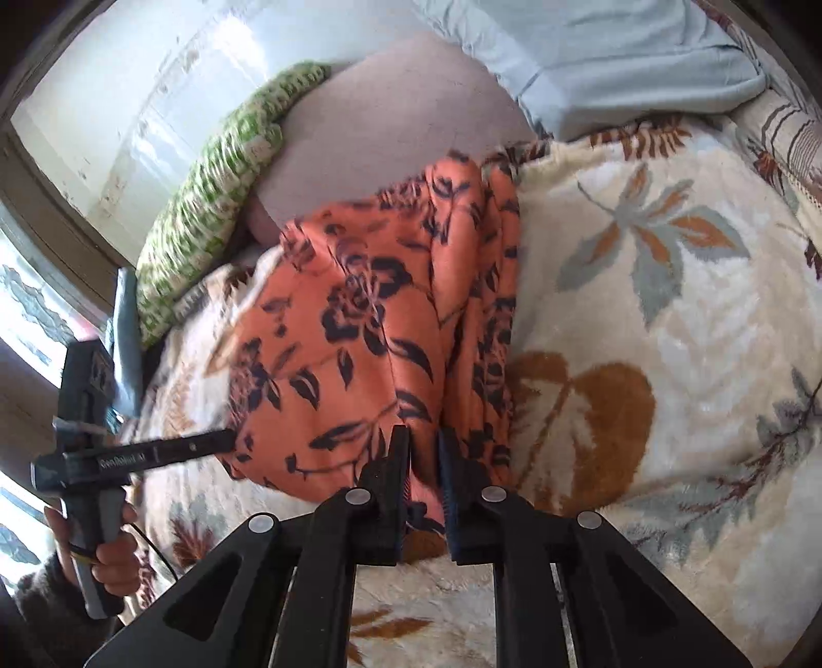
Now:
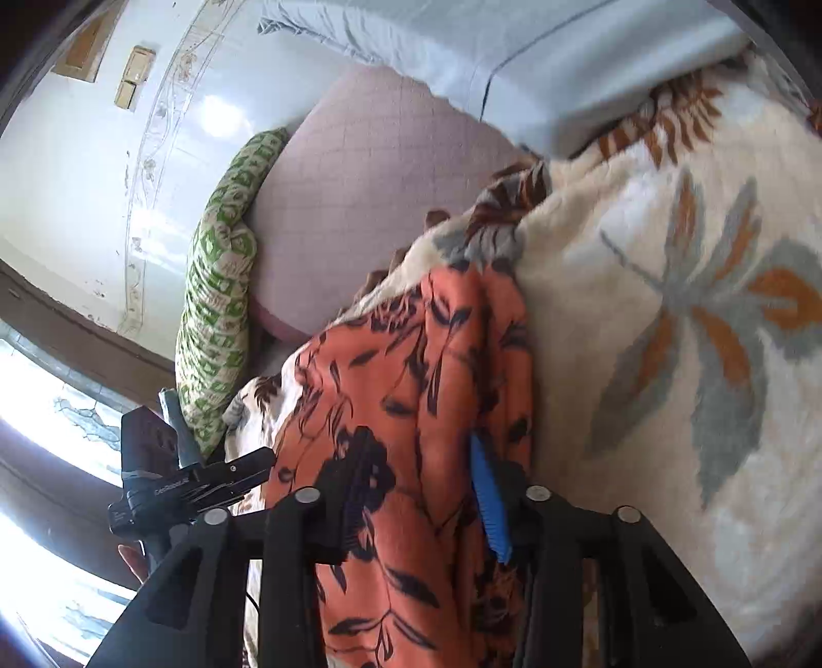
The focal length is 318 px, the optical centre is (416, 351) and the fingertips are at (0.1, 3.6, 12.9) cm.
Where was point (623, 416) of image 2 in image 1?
[583, 271]
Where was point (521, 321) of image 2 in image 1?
[515, 204]
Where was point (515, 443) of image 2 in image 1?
[509, 258]
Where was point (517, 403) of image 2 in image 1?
[510, 240]
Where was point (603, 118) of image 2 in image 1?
[601, 120]
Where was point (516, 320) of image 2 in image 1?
[511, 201]
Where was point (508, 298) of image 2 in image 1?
[507, 188]
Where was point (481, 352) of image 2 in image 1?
[482, 214]
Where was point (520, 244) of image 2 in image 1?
[520, 176]
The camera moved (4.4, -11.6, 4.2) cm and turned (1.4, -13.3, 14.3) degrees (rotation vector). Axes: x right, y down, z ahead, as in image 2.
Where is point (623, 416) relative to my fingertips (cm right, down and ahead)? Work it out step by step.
In image 1: (583, 271)
Lens distortion: too large to triangulate
Depth by eye ≈ 12.6 cm
Right of the camera ≈ 9.9 cm
Down from the camera ≈ 3.1 cm
From the fingertips = (right, down, depth) − fingertips = (9.9, 3.1, 12.6) − (0.1, 3.6, 12.9) = (9.8, -0.5, -0.3) cm
Would closing now pinch that exact spot? no
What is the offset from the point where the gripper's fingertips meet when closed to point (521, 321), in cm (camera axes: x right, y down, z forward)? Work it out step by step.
In image 1: (515, 204)
Lens distortion: too large to triangulate
Depth by eye ≈ 16.1 cm
Right of the camera ≈ 5.6 cm
Down from the camera ≈ -1.6 cm
From the fingertips = (right, down, depth) − fingertips = (5.6, -1.6, 16.1) − (0.1, 3.6, 12.9) = (5.5, -5.2, 3.2) cm
Would closing now pinch that exact spot? no
